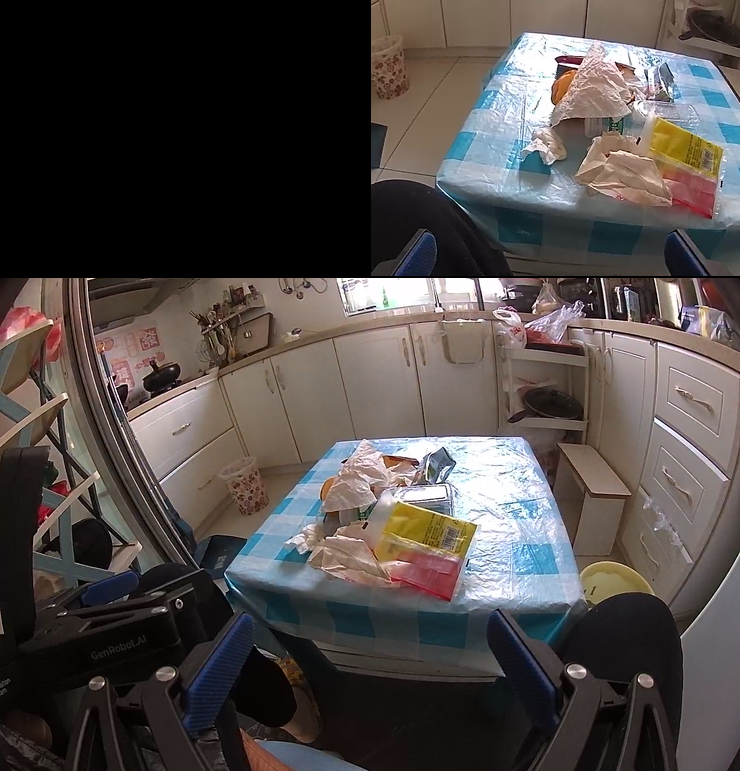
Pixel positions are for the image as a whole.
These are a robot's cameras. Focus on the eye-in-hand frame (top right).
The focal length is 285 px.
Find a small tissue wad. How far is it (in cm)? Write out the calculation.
Position in the image: (547, 146)
Opposite edges: (532, 140), (562, 160)
Apparent size = √((562 − 532)² + (160 − 140)²) = 36 px
Real size ≈ 4.6 cm
Depth = focal length × real size ÷ apparent size = 285 × 4.6 ÷ 36 = 36.4 cm
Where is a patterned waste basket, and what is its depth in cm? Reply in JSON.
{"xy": [383, 67], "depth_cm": 108.0}
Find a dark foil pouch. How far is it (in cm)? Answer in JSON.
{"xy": [660, 79], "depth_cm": 43.6}
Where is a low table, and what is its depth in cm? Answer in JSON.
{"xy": [495, 125], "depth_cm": 40.6}
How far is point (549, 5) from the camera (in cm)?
122.1
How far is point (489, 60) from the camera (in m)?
1.458
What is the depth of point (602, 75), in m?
0.375
